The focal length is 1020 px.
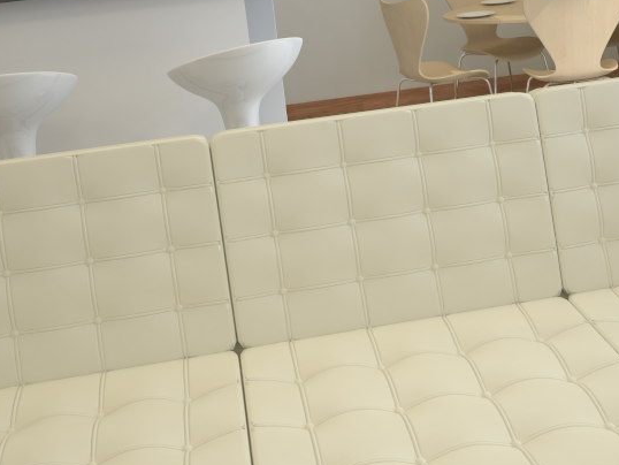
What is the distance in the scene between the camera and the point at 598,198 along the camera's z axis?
2.43m

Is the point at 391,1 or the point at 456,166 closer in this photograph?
the point at 456,166

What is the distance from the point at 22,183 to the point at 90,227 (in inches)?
7.0

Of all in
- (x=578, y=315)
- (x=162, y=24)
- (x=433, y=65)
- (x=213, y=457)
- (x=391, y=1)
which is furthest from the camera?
(x=391, y=1)

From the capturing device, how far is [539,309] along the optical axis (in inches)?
93.4

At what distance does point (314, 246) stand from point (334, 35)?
4655 millimetres

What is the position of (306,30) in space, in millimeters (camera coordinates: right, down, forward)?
(-20, -1359, 6791)

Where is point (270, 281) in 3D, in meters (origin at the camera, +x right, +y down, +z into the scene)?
(-0.09, 0.11, 2.37)

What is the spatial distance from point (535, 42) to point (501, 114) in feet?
12.6

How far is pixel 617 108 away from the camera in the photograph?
2426mm

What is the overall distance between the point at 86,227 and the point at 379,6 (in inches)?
189

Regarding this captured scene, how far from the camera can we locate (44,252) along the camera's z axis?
2328 millimetres

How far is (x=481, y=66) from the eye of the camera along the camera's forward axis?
7.00 m

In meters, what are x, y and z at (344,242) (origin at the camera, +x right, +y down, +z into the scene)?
(0.08, 0.02, 2.38)

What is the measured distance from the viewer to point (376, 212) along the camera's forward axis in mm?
2389

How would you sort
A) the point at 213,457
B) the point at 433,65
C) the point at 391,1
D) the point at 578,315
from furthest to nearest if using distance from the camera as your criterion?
the point at 391,1 > the point at 433,65 > the point at 578,315 > the point at 213,457

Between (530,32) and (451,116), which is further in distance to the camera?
(530,32)

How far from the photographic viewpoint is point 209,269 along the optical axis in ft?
7.73

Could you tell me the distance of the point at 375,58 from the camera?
6903mm

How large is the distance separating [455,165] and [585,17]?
106 inches

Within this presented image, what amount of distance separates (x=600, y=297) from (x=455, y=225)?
15.1 inches

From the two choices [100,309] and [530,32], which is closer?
[100,309]

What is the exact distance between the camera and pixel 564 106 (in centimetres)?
242
